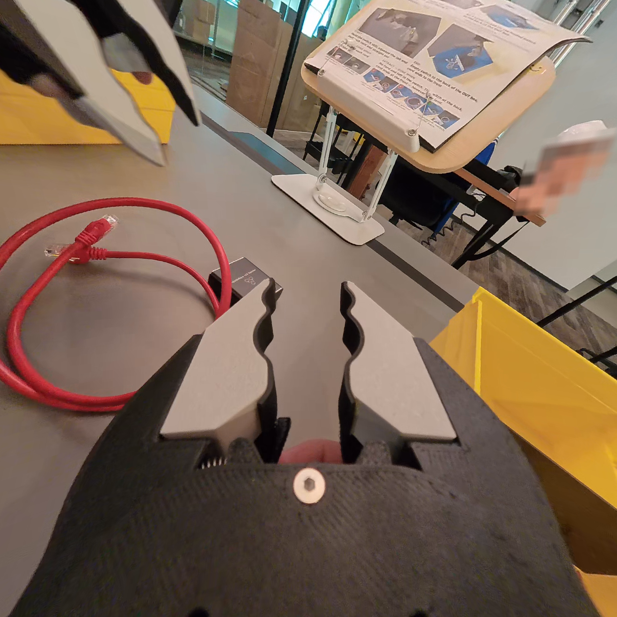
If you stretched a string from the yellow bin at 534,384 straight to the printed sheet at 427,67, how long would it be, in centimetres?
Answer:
47.4 centimetres
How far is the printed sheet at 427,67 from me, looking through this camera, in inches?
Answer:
15.6 inches
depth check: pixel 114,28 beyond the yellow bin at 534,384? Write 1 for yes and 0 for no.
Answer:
0
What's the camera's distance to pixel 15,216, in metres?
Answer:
0.231 metres
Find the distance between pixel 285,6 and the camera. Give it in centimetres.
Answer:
410.5 centimetres
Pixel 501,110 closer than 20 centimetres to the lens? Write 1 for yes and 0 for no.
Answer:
0
